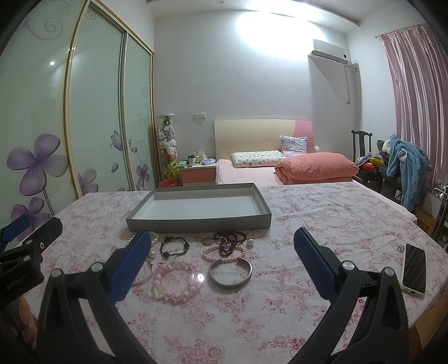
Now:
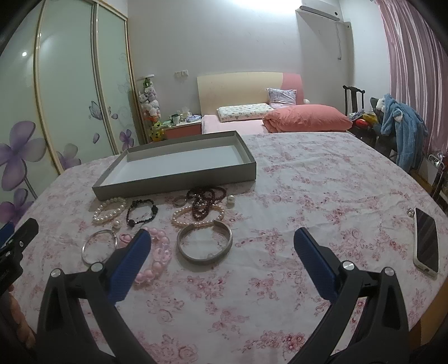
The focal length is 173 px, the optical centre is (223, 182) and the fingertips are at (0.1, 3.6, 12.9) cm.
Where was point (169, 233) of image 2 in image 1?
[200, 265]
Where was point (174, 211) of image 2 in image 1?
[204, 249]
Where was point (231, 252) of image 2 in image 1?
[251, 281]
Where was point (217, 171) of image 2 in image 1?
[239, 219]
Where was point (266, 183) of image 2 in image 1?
[278, 230]
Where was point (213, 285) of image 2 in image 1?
[237, 303]
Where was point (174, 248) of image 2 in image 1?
[206, 277]
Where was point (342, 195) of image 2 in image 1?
[340, 239]
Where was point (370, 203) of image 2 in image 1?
[363, 245]
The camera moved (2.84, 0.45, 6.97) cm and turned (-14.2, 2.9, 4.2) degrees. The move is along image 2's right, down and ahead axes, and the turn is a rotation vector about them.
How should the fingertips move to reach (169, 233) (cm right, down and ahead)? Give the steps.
In image 1: (200, 265)
Lens distortion: too large to triangulate
Depth by eye ≈ 21.7 cm
Right of the camera ≈ -7.2 cm
Down from the camera ≈ 6.8 cm
Offset = (right, down, depth) - fingertips = (-7.2, 6.8, 21.7) - (0.1, 3.6, 12.9) = (-7.3, 3.2, 8.8) cm
Between the fingers? no
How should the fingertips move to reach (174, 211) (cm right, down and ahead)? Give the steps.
In image 1: (204, 249)
Lens distortion: small
Corrected for the turn = (204, 249) rotated by (14.2, -2.9, -4.2) degrees = (200, 205)
Parallax in x = 200 - 174 = 26 px
Pixels from centre = 200 - 223 = -23 px
Depth = (focal length * move right - pixels from centre * move ahead) / parallax = (173 * 2.84 - (-23) * 6.97) / 26 = (491.32 - (-160.31)) / 26 = 651.63 / 26 = 25.1 cm
Right of the camera ≈ -7.4 cm
Down from the camera ≈ 4.4 cm
Offset = (right, down, depth) - fingertips = (-7.4, 4.4, 25.1) - (0.1, 3.6, 12.9) = (-7.5, 0.8, 12.2) cm
Between the fingers? no
